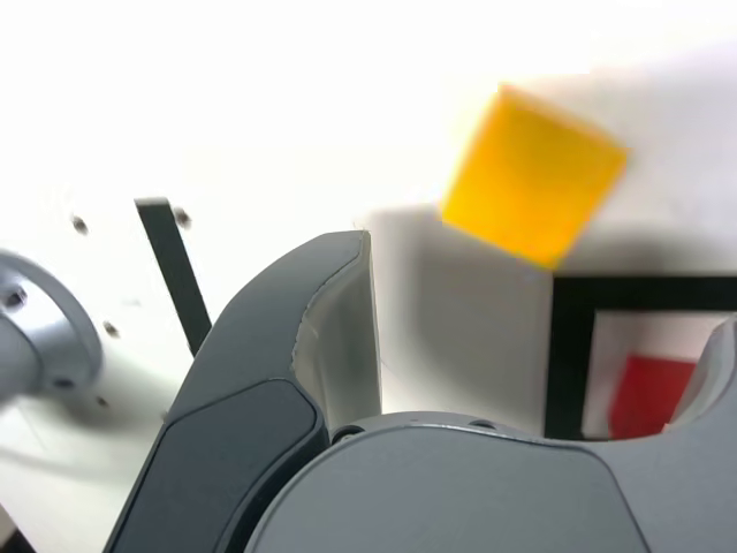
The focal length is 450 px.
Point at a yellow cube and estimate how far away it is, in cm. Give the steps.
Pixel: (538, 172)
Opposite edges: (471, 150), (593, 209)
Apparent size = sqrt((593 - 471)**2 + (209 - 150)**2) = 136 px
Physical size ~ 3.9 cm
Distance from the camera = focal length * physical size / apparent size = 450 * 3.9 / 136 = 12.9 cm
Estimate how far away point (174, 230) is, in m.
0.22
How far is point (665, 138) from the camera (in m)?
0.15
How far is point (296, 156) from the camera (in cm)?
18.7
